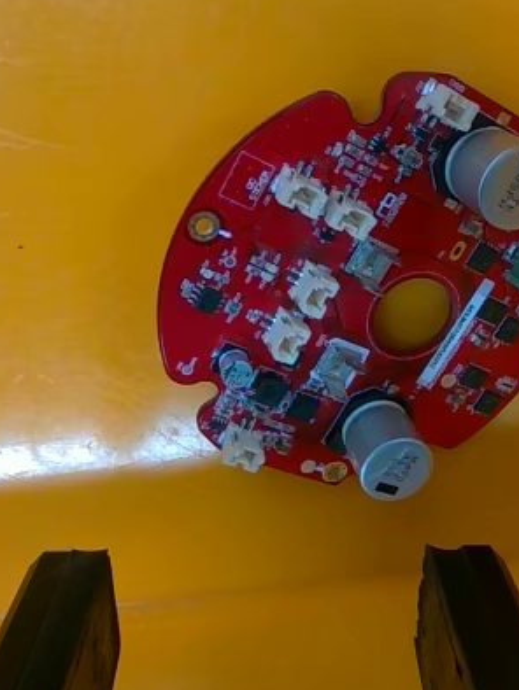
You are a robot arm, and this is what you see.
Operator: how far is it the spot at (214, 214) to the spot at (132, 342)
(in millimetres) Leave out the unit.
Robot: 42
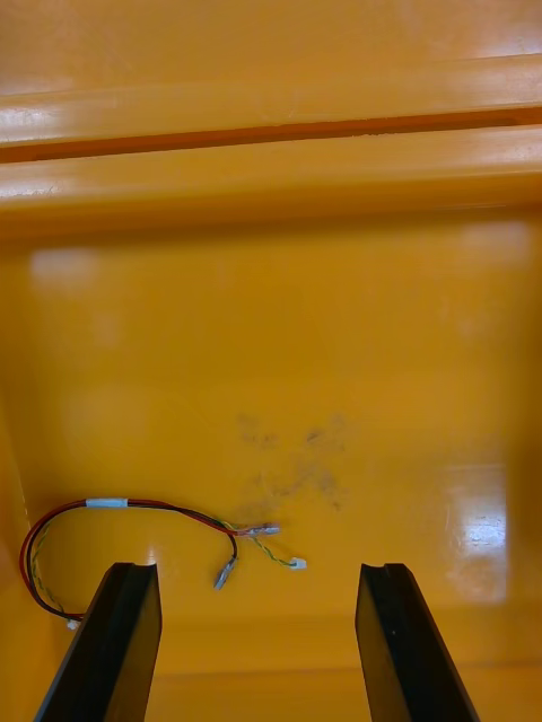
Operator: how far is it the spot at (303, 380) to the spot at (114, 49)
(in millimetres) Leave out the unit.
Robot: 175
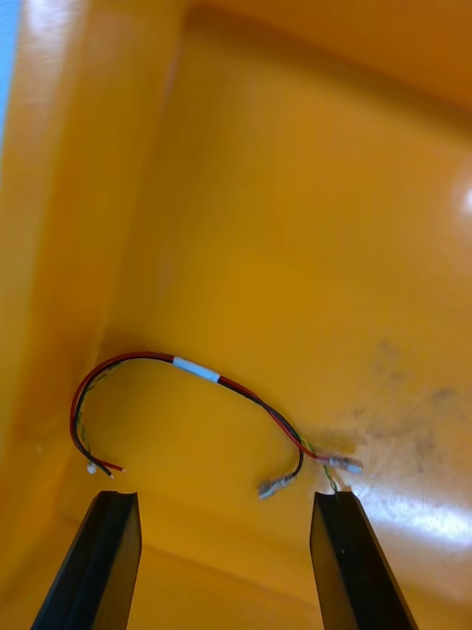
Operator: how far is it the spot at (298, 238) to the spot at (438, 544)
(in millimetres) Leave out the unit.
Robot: 184
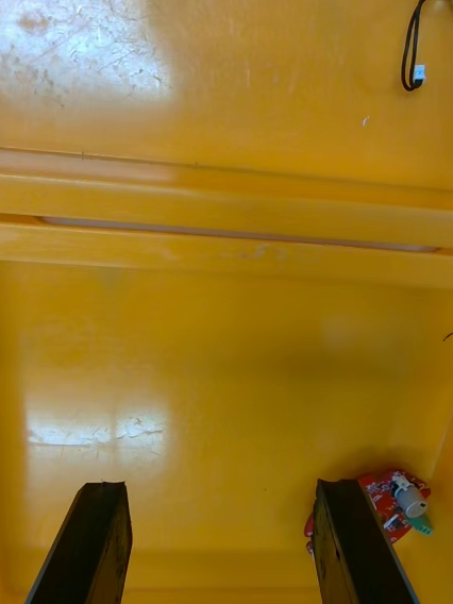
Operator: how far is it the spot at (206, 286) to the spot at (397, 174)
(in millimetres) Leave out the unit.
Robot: 118
